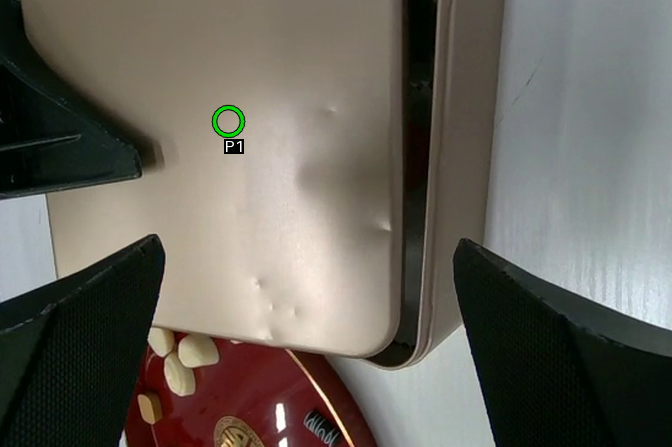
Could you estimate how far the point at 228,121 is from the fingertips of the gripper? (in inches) 2.9
